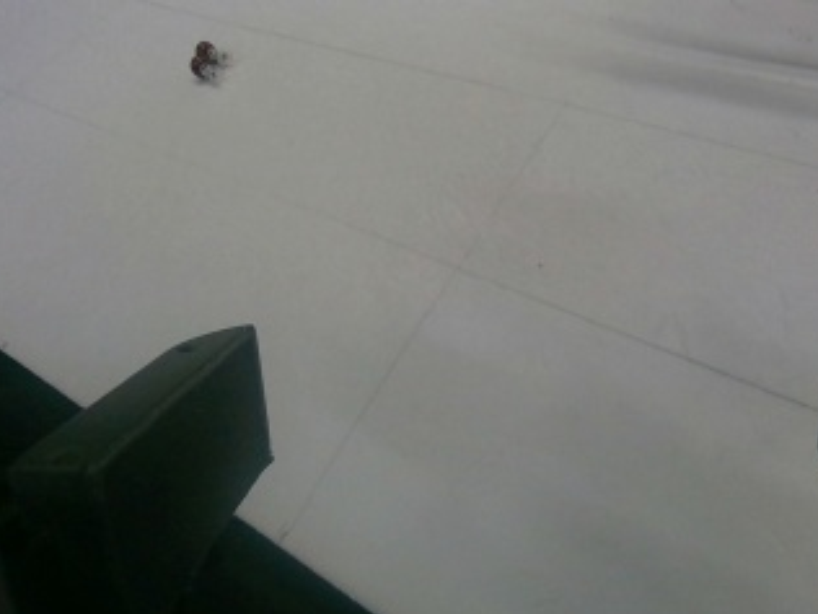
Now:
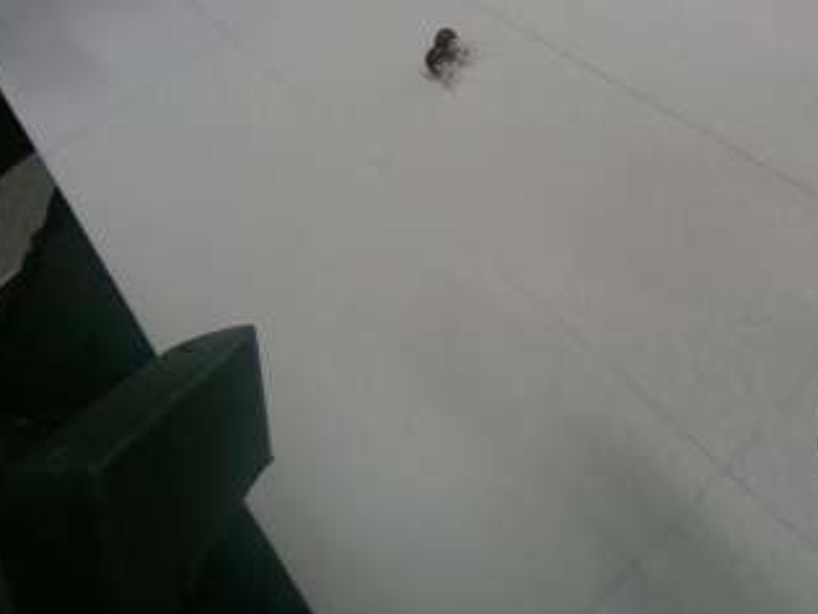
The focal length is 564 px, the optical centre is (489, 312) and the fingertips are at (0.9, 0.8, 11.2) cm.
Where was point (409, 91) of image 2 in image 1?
[184, 96]
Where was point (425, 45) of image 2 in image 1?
[188, 57]
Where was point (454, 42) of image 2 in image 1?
[212, 51]
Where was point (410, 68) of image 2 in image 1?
[180, 79]
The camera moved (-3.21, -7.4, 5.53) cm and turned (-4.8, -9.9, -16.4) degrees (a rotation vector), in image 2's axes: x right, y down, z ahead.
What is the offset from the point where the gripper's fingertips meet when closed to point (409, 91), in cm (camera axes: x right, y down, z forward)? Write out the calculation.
In image 1: (184, 96)
Lens distortion: small
With the camera's turn undone = (184, 96) rotated by (4.8, 9.9, 16.4) degrees = (365, -6)
Parallax in y = -6 - 91 = -97 px
Pixels from centre = -6 - 312 = -318 px
Depth = (focal length · move down - pixels from centre · move ahead) / parallax = (564 · (-7.4) - (-318) · 5.53) / (-97) = (-4173.6 - (-1758.54)) / (-97) = -2415.06 / (-97) = 24.9 cm
Right of the camera = (x - centre x) · depth / focal length = (409 - 489) · 24.9 / 564 = -3.5 cm
Down from the camera = (y - centre y) · depth / focal length = (91 - 312) · 24.9 / 564 = -9.8 cm
Offset = (right, down, depth) - fingertips = (-3.5, -9.8, 24.9) - (0.9, 0.8, 11.2) = (-4.4, -10.6, 13.7) cm
Is that point where the fingertips would close? no
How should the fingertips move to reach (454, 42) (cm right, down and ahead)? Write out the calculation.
In image 1: (212, 51)
Lens distortion: small
With the camera's turn undone = (212, 51) rotated by (4.8, 9.9, 16.4) degrees = (402, -46)
Parallax in y = -46 - 42 = -88 px
Pixels from centre = -46 - 312 = -358 px
Depth = (focal length · move down - pixels from centre · move ahead) / parallax = (564 · (-7.4) - (-358) · 5.53) / (-88) = (-4173.6 - (-1979.74)) / (-88) = -2193.86 / (-88) = 24.9 cm
Right of the camera = (x - centre x) · depth / focal length = (454 - 489) · 24.9 / 564 = -1.5 cm
Down from the camera = (y - centre y) · depth / focal length = (42 - 312) · 24.9 / 564 = -11.9 cm
Offset = (right, down, depth) - fingertips = (-1.5, -11.9, 24.9) - (0.9, 0.8, 11.2) = (-2.4, -12.7, 13.7) cm
Is that point where the fingertips would close? no
